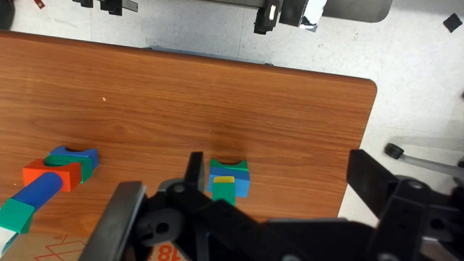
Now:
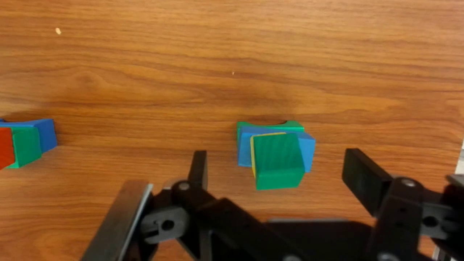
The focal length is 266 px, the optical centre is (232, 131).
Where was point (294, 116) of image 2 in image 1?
[246, 158]
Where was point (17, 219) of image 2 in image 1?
[69, 205]
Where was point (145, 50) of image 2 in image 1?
[157, 113]
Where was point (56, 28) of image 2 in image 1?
[103, 97]
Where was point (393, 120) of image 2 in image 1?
[306, 164]
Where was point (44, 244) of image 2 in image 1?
[85, 221]
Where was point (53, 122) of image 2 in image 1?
[96, 150]
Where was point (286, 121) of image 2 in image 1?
[240, 160]
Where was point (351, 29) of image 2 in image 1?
[282, 112]
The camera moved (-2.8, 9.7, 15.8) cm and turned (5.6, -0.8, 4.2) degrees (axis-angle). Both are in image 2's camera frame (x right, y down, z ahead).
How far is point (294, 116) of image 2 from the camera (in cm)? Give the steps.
Same point in image 1: (246, 158)
Lens distortion: small
Corrected for the turn = (246, 158) rotated by (-5.6, 0.8, -4.2) degrees = (253, 183)
Disparity in y = 183 - 116 = 67 px
Pixels from centre = 183 - 131 = 52 px
Depth = (focal length * move down - pixels from centre * move ahead) / disparity = (266 * 9.7 - 52 * 15.8) / 67 = (2580.2 - 821.6) / 67 = 1758.6 / 67 = 26.2 cm
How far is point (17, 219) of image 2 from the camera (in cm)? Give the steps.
Same point in image 1: (69, 205)
Lens distortion: small
Corrected for the turn = (69, 205) rotated by (-5.6, 0.8, -4.2) degrees = (75, 245)
Disparity in x = 75 - 17 = 58 px
Pixels from centre = 75 - 232 = -157 px
Depth = (focal length * move right - pixels from centre * move ahead) / disparity = (266 * (-2.8) - (-157) * 15.8) / 58 = (-744.8 - (-2480.6)) / 58 = 1735.8 / 58 = 29.9 cm
